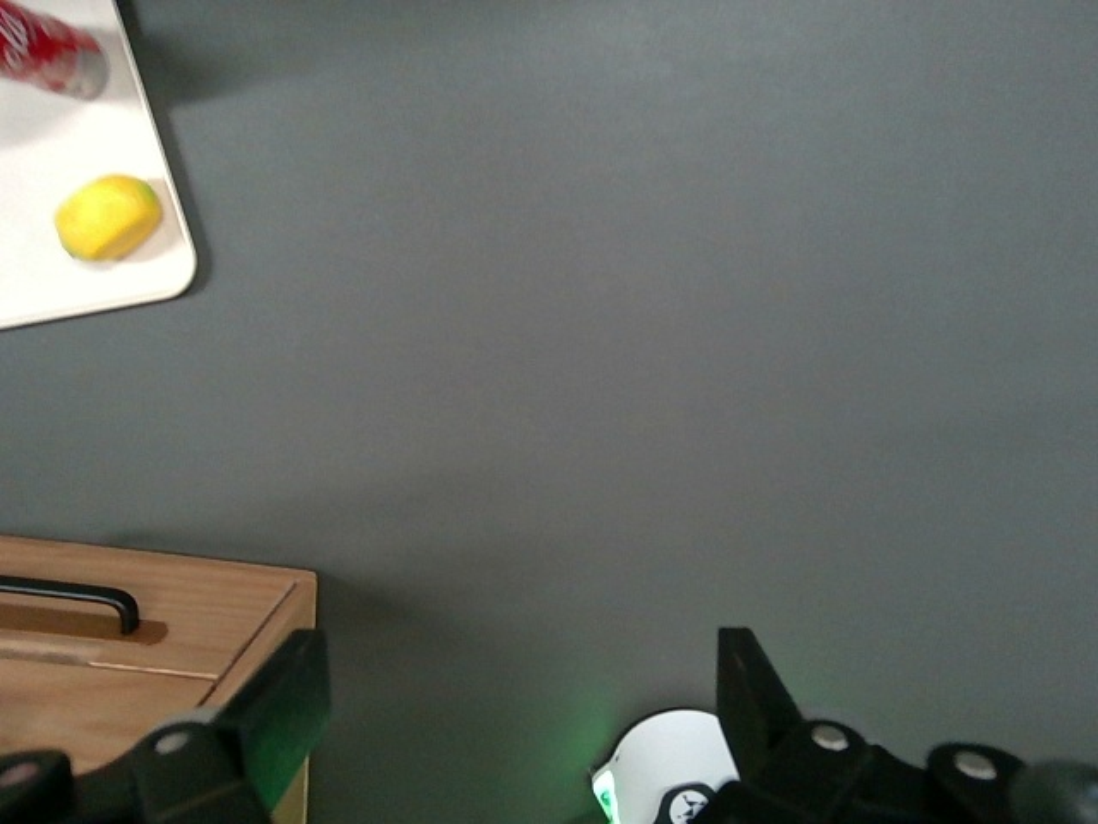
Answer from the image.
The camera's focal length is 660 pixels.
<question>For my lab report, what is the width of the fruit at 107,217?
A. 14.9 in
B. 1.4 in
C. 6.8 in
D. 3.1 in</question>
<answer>D. 3.1 in</answer>
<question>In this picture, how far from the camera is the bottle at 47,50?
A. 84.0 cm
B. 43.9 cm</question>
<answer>B. 43.9 cm</answer>
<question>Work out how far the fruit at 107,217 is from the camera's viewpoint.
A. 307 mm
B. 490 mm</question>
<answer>B. 490 mm</answer>
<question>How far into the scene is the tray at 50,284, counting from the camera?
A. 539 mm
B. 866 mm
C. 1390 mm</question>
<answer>A. 539 mm</answer>
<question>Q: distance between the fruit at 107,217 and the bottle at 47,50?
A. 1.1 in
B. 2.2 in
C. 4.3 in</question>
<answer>C. 4.3 in</answer>
